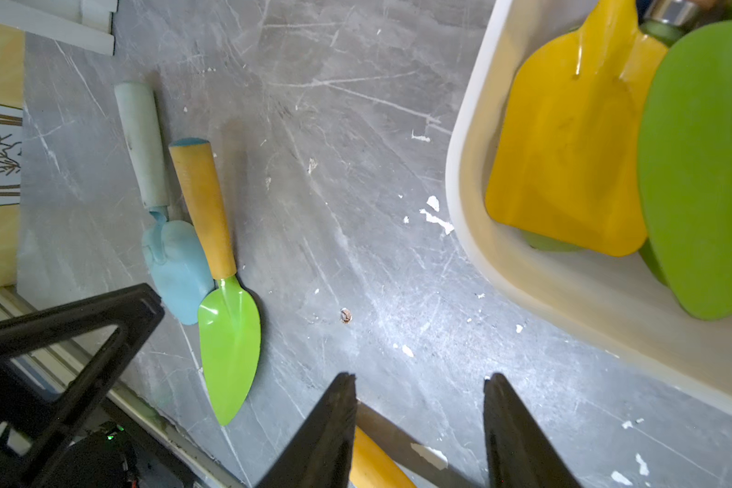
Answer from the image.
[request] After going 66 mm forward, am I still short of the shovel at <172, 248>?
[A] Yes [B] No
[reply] [A] Yes
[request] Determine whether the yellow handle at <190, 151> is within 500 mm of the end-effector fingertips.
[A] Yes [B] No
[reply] [A] Yes
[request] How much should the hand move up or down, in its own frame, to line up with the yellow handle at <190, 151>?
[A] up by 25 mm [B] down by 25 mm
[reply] [A] up by 25 mm
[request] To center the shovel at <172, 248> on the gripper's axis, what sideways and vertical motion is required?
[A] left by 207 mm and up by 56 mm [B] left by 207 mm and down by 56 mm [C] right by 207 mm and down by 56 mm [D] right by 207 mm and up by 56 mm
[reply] [B] left by 207 mm and down by 56 mm
